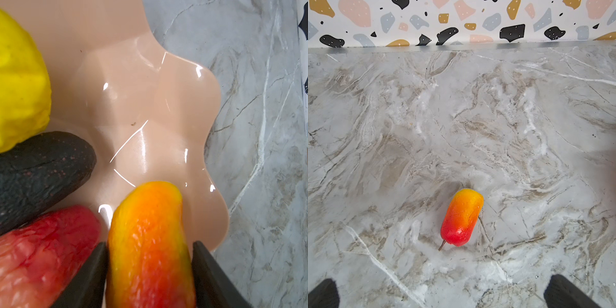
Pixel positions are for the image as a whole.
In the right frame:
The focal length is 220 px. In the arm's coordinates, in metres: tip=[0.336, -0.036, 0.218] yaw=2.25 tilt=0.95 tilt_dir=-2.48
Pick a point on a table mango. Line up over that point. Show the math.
Table mango: at (461, 216)
Spot straight below the gripper: (436, 290)
Gap right in the image: about 0.030 m
Gap up in the image: about 0.077 m
Image right, in the arm's axes = (cos(yaw), sin(yaw)) = (cos(2.25), sin(2.25)) = (-0.628, 0.778)
Image up, in the arm's axes = (-sin(yaw), cos(yaw)) = (-0.778, -0.628)
Move = gap right * image right + gap up * image up = 0.030 * (-0.628, 0.778) + 0.077 * (-0.778, -0.628) = (-0.079, -0.025) m
Target = tip + move = (0.336, -0.036) + (-0.079, -0.025) = (0.257, -0.061) m
Distance to move = sqrt((-0.079)^2 + (-0.025)^2) = 0.083 m
Lined up before the move (within 0.02 m)? 0.083 >= 0.02, so no
